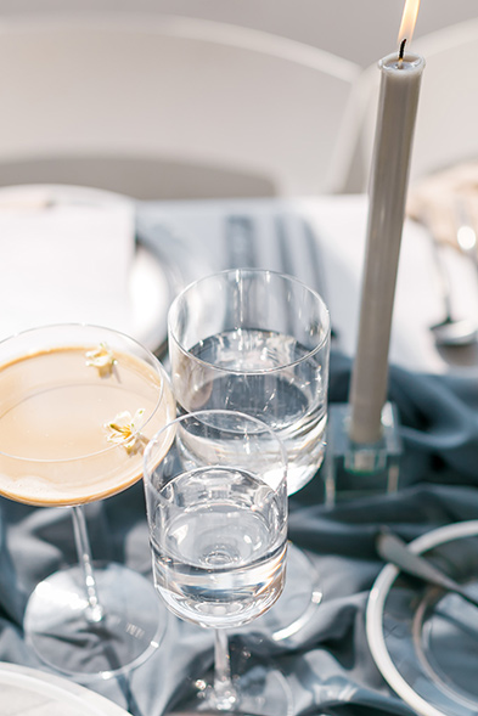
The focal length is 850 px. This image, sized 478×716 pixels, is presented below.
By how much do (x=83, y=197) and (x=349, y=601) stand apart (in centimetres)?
58

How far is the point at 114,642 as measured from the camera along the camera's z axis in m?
0.66

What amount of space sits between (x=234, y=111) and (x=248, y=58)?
9 centimetres

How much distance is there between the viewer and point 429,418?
0.80 meters

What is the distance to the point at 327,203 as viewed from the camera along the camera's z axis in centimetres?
107

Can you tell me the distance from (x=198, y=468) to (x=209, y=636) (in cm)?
16

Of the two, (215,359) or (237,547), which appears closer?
(237,547)

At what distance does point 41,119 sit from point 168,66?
23cm

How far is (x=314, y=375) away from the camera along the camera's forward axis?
57 cm

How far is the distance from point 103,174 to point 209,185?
287 mm

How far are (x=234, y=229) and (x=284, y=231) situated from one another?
60 millimetres

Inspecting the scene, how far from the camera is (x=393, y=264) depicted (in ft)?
2.06

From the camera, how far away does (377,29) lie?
2225 mm

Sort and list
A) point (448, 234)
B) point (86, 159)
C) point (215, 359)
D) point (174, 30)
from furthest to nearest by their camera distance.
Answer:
point (86, 159), point (174, 30), point (448, 234), point (215, 359)

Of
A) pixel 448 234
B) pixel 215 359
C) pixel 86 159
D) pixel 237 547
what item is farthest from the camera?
pixel 86 159

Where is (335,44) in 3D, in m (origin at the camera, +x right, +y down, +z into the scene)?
(0.26, -0.84, 2.26)

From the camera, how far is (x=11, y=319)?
831 mm

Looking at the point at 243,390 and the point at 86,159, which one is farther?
the point at 86,159

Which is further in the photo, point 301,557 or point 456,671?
point 301,557

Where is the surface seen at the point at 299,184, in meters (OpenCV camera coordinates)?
(0.10, -0.29, 1.40)

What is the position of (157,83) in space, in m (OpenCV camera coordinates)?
(-0.13, -0.45, 1.37)

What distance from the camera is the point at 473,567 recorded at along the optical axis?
0.69 meters

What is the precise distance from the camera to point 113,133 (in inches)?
55.2
